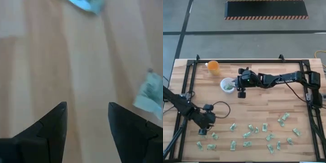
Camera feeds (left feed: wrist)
Would the loose sachet at (150,94) remain out ahead of the end effector after it moves 2 centimetres forward? Yes.
Does the ray from the fingers go within 3 centimetres of the loose sachet at (150,94)? No.
